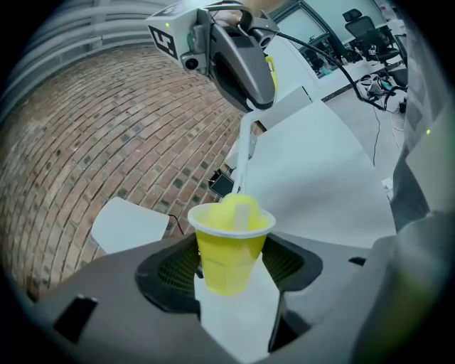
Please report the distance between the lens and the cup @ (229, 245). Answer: about 74 mm
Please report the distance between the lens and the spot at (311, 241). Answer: about 67 mm
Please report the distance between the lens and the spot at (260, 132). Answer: about 1197 mm
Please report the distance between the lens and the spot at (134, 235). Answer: about 184 mm
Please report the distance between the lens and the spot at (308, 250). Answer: about 57 mm
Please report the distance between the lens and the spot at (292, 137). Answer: about 407 mm
